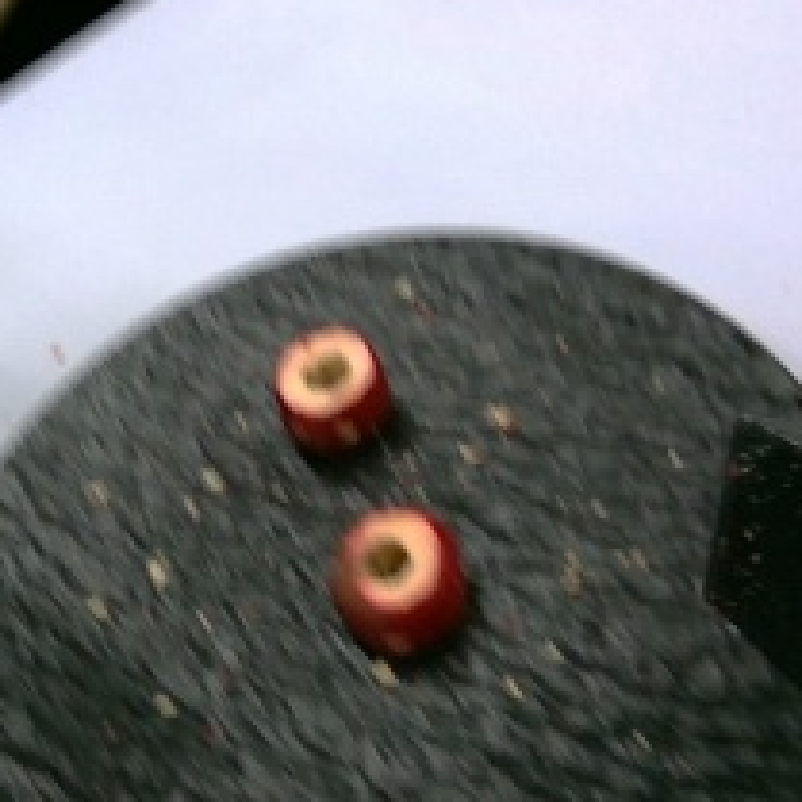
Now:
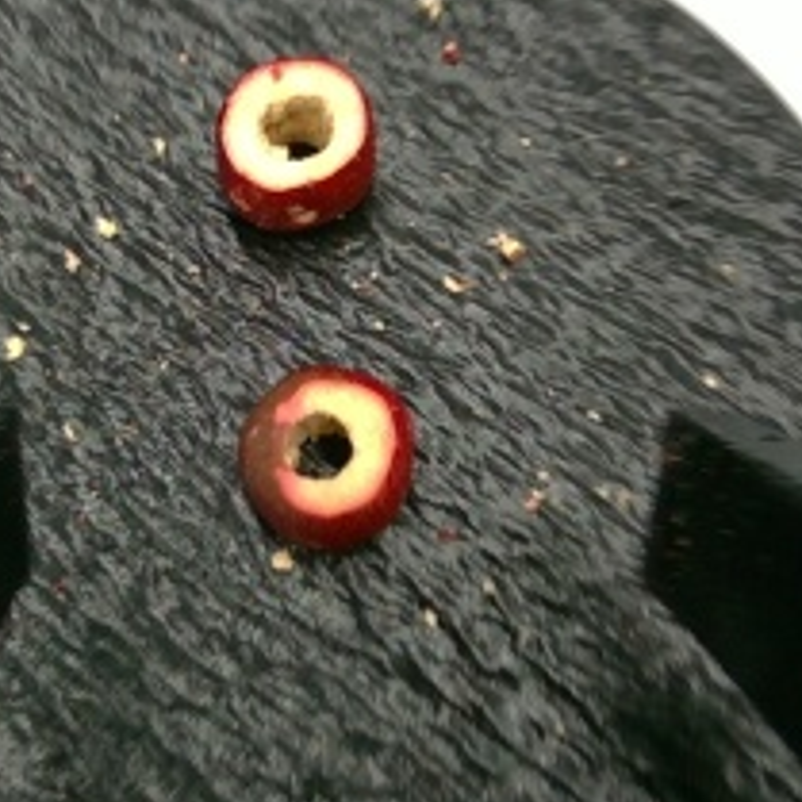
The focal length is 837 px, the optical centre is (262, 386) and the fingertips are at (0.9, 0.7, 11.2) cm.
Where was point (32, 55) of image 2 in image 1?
[148, 390]
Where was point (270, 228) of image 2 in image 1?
[331, 455]
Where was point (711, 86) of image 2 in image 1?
[606, 283]
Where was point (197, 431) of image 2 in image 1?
[302, 600]
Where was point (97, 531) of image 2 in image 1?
[238, 688]
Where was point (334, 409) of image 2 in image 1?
[388, 530]
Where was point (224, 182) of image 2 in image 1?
[287, 425]
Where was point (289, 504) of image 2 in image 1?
[371, 605]
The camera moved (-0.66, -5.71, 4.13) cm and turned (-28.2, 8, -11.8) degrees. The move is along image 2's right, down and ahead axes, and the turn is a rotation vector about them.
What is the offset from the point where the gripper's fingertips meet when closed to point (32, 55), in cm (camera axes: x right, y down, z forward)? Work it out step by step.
Same point in image 1: (148, 390)
Lens distortion: small
Without the rotation = (148, 390) rotated by (28.2, -8, 11.8) degrees = (49, -106)
Disparity in y = -106 - 55 = -161 px
Pixels from centre = -106 - 386 = -492 px
Depth = (focal length × move down - pixels from centre × move ahead) / disparity = (837 × (-5.71) - (-492) × 4.13) / (-161) = (-4779.27 - (-2031.96)) / (-161) = -2747.31 / (-161) = 17.1 cm
Right of the camera = (x - centre x) × depth / focal length = (32 - 262) × 17.1 / 837 = -4.7 cm
Down from the camera = (y - centre y) × depth / focal length = (55 - 386) × 17.1 / 837 = -6.8 cm
Offset = (right, down, depth) - fingertips = (-4.7, -6.8, 17.1) - (0.9, 0.7, 11.2) = (-5.6, -7.5, 5.9) cm
Between the fingers? no
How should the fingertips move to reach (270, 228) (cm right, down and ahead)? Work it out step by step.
Same point in image 1: (331, 455)
Lens distortion: small
Without the rotation = (331, 455) rotated by (28.2, -8, 11.8) degrees = (242, 26)
Disparity in y = 26 - 228 = -202 px
Pixels from centre = 26 - 386 = -360 px
Depth = (focal length × move down - pixels from centre × move ahead) / disparity = (837 × (-5.71) - (-360) × 4.13) / (-202) = (-4779.27 - (-1486.8)) / (-202) = -3292.47 / (-202) = 16.3 cm
Right of the camera = (x - centre x) × depth / focal length = (270 - 262) × 16.3 / 837 = 0.2 cm
Down from the camera = (y - centre y) × depth / focal length = (228 - 386) × 16.3 / 837 = -3.1 cm
Offset = (right, down, depth) - fingertips = (0.2, -3.1, 16.3) - (0.9, 0.7, 11.2) = (-0.7, -3.8, 5.1) cm
Between the fingers? no
